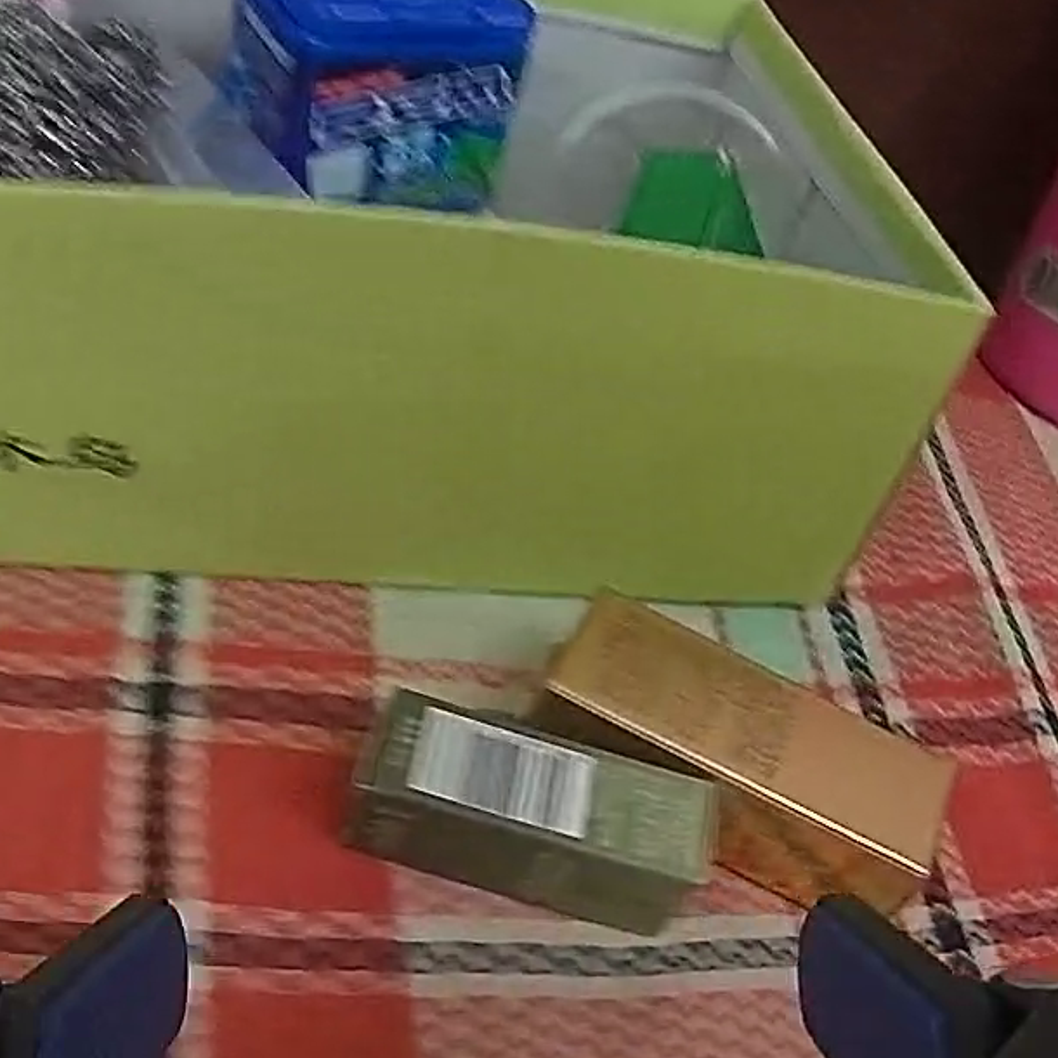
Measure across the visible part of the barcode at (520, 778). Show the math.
Physical size: about 3.1 cm
Opposite edges: (415, 747), (588, 799)
Size in pixels = sqrt((588 - 415)^2 + (799 - 747)^2) = 181 px
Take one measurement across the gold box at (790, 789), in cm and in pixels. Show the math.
Physical size: about 8.1 cm
Opposite edges: (550, 669), (931, 860)
Size in pixels = sqrt((931 - 550)^2 + (860 - 669)^2) = 426 px
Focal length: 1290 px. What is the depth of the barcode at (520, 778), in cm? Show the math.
Distance from the camera = focal length * physical size / size in pixels = 1290 * 3.1 / 181 = 22.1 cm
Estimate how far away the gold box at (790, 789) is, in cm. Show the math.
Distance from the camera = focal length * physical size / size in pixels = 1290 * 8.1 / 426 = 24.5 cm
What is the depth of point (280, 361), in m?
0.22
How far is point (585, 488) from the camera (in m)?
0.25
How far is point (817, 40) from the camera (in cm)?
35.6
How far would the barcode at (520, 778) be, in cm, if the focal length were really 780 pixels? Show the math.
Distance from the camera = focal length * physical size / size in pixels = 780 * 3.1 / 181 = 13.4 cm
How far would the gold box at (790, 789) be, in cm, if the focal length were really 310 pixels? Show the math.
Distance from the camera = focal length * physical size / size in pixels = 310 * 8.1 / 426 = 5.9 cm
